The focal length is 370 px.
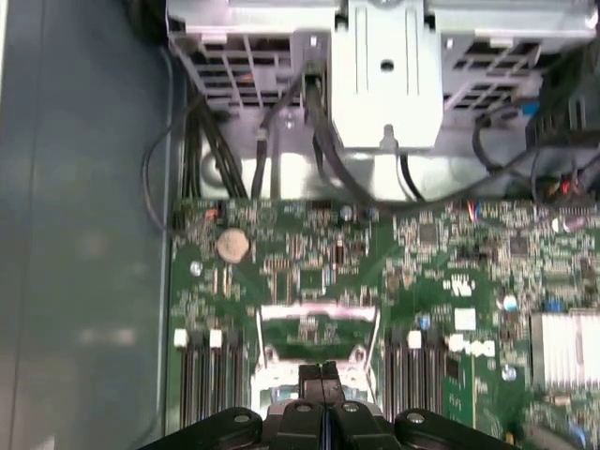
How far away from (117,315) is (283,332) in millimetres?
98

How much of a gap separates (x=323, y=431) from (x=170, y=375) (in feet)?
0.51

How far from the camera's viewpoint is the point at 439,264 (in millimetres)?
234

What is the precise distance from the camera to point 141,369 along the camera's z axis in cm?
19.7

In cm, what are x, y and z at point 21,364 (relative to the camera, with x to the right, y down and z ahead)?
(-8.4, 4.1, 11.1)

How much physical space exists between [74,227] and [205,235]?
0.10m

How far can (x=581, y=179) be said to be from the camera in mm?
229

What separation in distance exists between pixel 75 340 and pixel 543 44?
23.9cm

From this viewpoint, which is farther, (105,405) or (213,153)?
(213,153)

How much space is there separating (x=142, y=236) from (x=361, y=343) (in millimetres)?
143

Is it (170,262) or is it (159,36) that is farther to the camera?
(170,262)

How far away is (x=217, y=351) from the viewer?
8.84 inches

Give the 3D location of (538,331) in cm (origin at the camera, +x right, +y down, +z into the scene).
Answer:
(14.6, 6.2, 22.4)

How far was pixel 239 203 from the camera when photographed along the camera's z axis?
238mm

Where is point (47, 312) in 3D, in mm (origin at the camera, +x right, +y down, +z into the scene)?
(-84, 28, 123)

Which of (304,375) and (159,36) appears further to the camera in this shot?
(159,36)

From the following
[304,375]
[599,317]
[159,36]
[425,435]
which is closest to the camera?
[425,435]

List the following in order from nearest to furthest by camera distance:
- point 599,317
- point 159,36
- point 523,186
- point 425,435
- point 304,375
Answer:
point 425,435, point 304,375, point 159,36, point 599,317, point 523,186

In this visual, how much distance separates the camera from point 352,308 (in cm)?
23.1

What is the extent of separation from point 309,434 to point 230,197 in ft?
0.59

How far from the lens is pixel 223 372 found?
225mm

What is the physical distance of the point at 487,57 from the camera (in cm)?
18.4

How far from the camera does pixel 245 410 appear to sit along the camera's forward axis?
0.11 metres
